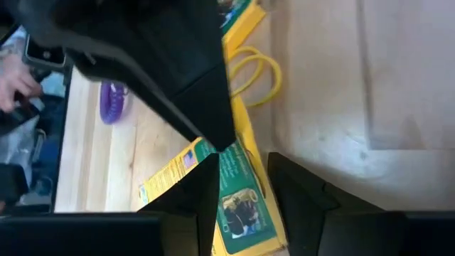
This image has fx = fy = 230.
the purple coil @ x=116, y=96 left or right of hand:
left
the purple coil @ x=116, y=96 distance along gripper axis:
10.8 centimetres
